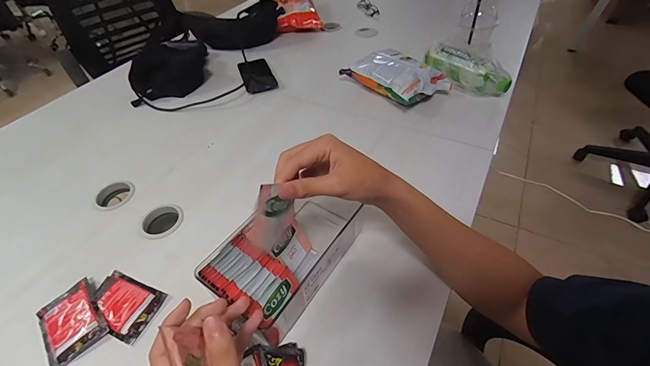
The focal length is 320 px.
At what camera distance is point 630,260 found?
1.130 metres

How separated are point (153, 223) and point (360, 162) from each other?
369 millimetres

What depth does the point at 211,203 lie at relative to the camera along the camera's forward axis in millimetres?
536

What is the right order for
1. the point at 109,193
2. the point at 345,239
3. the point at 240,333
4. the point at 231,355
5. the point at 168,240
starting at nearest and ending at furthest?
the point at 231,355 → the point at 240,333 → the point at 345,239 → the point at 168,240 → the point at 109,193

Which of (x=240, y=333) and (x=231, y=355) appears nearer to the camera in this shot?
(x=231, y=355)

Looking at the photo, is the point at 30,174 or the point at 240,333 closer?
the point at 240,333

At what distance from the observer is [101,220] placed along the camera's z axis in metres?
0.526

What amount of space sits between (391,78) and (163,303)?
22.36 inches

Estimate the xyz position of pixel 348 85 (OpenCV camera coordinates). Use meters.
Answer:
(0.057, -0.231, 0.750)

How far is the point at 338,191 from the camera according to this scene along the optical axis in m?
0.328

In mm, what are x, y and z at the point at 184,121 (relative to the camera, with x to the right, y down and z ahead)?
(-305, -134, 689)

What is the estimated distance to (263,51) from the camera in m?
0.875

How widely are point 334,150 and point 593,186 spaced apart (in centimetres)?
155.5

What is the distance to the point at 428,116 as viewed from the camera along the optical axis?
2.241ft

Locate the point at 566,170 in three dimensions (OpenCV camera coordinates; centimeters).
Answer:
(108.2, -5.4, 142.1)

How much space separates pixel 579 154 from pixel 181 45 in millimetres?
1662

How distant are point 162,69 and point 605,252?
1577 millimetres

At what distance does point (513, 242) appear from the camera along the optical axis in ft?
4.197

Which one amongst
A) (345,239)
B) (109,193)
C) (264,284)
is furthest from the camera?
(109,193)

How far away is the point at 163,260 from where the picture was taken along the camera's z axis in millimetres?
468

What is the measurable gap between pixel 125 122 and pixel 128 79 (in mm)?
119

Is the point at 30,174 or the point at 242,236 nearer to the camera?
the point at 242,236

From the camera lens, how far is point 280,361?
0.357m
